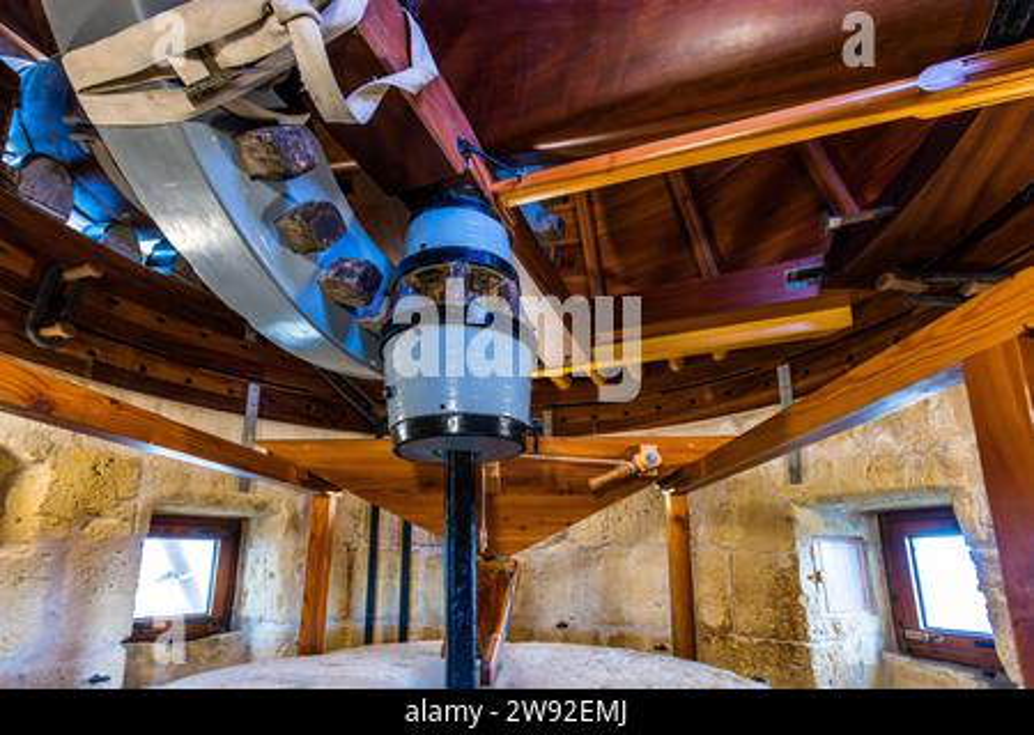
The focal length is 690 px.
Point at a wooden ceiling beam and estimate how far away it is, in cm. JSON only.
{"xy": [720, 336], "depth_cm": 316.6}
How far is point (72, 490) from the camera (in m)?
3.21
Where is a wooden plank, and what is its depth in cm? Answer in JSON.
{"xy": [520, 483], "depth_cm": 285.9}
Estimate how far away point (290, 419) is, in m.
4.15
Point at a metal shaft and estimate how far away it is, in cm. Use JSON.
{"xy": [460, 573], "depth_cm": 203.4}
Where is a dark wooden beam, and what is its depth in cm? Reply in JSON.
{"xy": [729, 295], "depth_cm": 310.3}
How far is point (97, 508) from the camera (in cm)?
328.5
